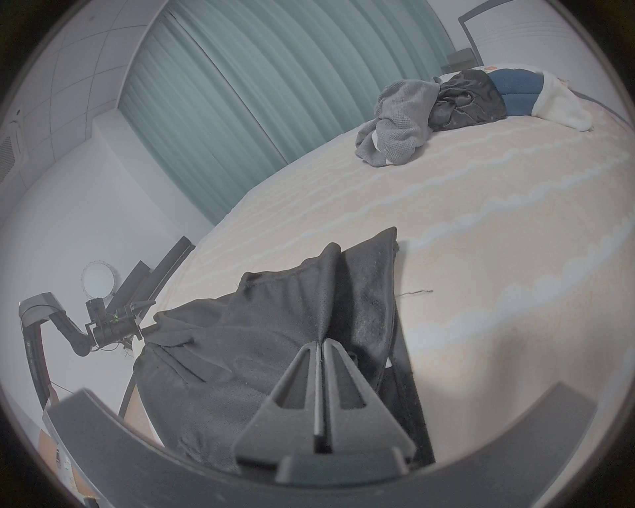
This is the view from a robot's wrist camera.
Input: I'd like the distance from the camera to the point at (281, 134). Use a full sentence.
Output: The image puts the point at (281, 134) at a depth of 1303 millimetres.
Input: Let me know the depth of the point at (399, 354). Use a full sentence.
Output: As far as I can tell, the point at (399, 354) is 82 millimetres from the camera.
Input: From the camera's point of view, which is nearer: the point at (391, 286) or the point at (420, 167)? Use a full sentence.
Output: Of the point at (391, 286) and the point at (420, 167), the camera is closer to the point at (391, 286).
